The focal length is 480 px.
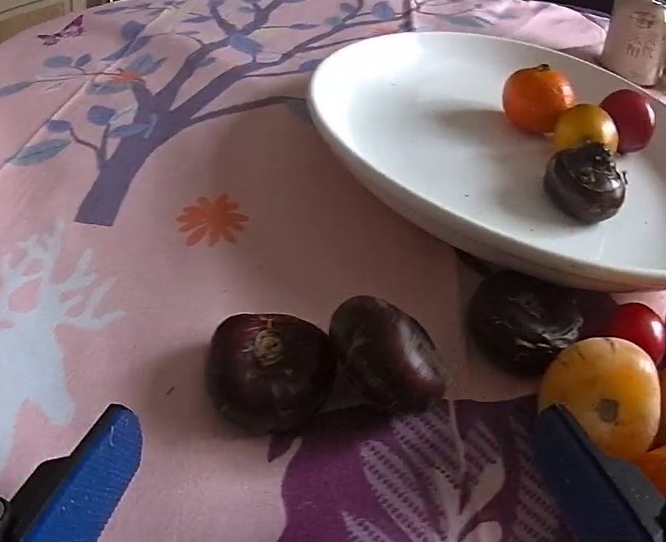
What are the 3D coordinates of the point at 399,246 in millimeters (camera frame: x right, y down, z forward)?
(28, -10, 203)

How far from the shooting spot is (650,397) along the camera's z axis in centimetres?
11.7

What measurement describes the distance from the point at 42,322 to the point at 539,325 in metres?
0.187

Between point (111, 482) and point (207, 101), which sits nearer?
point (111, 482)

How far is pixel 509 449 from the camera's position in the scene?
0.467 feet

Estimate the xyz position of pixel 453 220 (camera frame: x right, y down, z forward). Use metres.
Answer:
(0.041, -0.017, 0.160)

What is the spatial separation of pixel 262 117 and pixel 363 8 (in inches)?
9.69

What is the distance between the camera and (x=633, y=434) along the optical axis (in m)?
0.115

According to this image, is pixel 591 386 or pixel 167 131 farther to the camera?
pixel 167 131

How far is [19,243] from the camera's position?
0.649ft

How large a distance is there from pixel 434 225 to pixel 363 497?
9.6 cm

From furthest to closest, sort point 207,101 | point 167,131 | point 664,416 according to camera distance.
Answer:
point 207,101
point 167,131
point 664,416

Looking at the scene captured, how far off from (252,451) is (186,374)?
3.7 cm

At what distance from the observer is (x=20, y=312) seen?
0.558 ft

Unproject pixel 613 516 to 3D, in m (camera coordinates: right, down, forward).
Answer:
(0.051, 0.044, 0.068)

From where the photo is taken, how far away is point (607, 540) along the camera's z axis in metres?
0.067

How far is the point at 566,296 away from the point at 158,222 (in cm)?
17.6

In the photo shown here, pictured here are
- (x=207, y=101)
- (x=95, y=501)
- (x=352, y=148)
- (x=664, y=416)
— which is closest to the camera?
(x=95, y=501)

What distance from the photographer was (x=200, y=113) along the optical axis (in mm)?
283

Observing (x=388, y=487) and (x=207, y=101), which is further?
(x=207, y=101)

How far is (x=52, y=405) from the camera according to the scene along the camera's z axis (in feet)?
0.476

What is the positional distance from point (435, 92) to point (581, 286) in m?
0.182

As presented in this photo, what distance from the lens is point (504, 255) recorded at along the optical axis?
160mm
